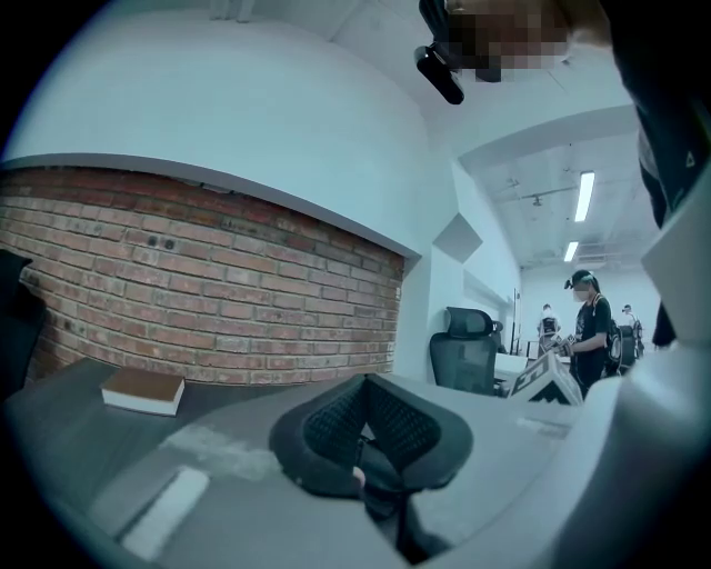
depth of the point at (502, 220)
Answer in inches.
95.3 in
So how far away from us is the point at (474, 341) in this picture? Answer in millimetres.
768 mm
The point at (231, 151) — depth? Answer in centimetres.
36.3 cm
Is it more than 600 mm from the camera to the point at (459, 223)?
yes
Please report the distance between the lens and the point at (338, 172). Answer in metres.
0.581 m
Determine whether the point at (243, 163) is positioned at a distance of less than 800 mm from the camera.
yes
